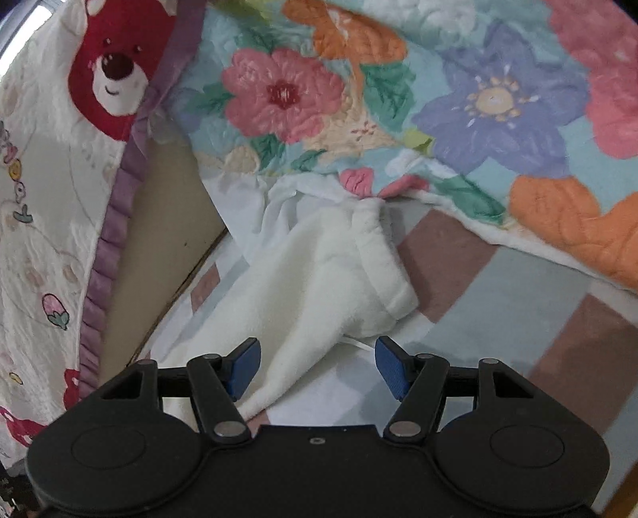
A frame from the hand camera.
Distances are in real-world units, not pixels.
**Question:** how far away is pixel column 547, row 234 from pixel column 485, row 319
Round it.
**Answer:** ~0.06 m

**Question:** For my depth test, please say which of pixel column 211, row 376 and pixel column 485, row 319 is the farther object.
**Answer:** Pixel column 485, row 319, it's more distant.

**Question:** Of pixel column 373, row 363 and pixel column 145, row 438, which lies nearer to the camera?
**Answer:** Pixel column 145, row 438.

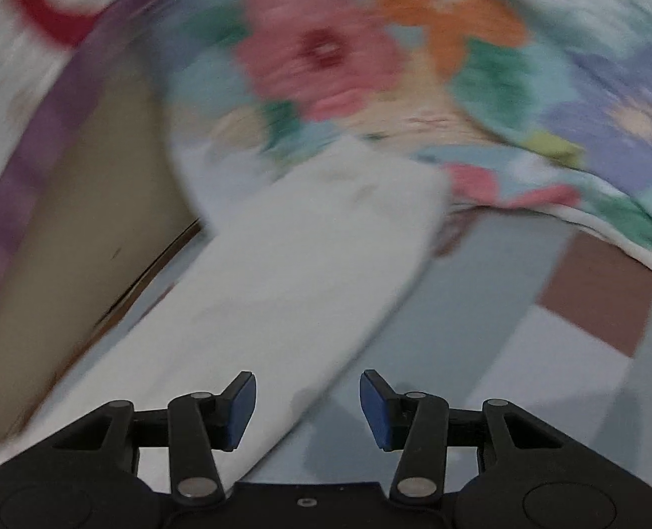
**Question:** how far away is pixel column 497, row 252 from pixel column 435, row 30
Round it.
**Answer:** ~0.21 m

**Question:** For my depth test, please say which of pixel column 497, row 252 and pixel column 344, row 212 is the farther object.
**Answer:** Pixel column 344, row 212, it's more distant.

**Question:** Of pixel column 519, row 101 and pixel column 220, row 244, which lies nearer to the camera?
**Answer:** Pixel column 519, row 101.

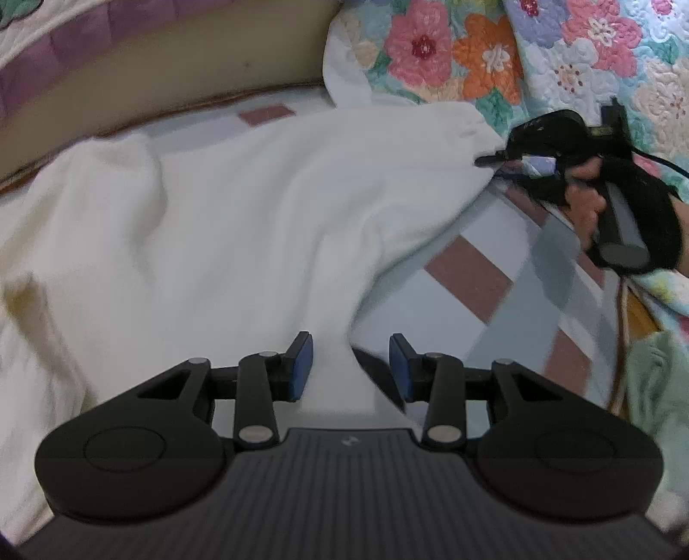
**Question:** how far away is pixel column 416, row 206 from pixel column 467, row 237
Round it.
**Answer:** ~0.05 m

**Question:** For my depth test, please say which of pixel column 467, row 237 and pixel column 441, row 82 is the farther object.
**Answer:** Pixel column 441, row 82, it's more distant.

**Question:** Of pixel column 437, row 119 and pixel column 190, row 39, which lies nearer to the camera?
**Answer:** Pixel column 190, row 39.

